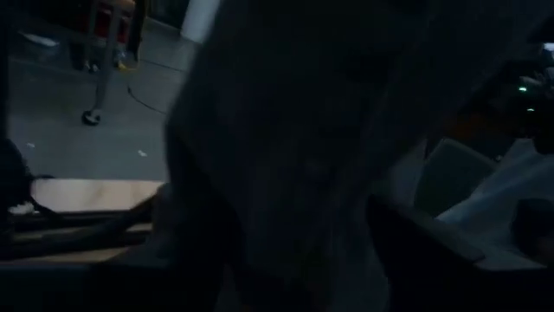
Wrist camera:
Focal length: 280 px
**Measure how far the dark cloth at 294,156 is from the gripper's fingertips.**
0.03 meters, roughly.

